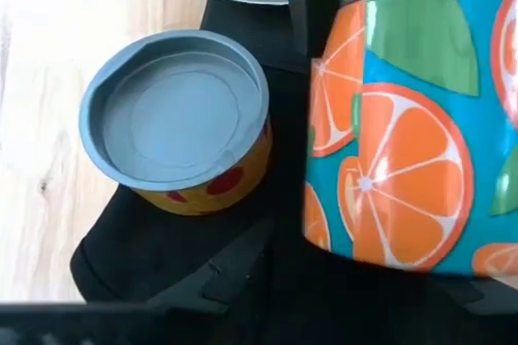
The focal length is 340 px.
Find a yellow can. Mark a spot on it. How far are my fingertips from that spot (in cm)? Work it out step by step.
Where the fingertips would meet: pixel (327, 235), depth ≈ 10.9 cm
Yellow can: pixel (182, 123), depth ≈ 12.0 cm
Forward = object depth − fingertip depth = 12.0 − 10.9 = 1.1 cm
Right of the fingertips ≈ -5.1 cm
Down from the fingertips ≈ -3.8 cm
Straight-line distance = √(forward² + right² + down²) = √(1.1² + (-5.1)² + (-3.8)²) = 6.5 cm
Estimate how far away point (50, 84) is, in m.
0.189
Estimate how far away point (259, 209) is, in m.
0.136
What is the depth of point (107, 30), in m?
0.194
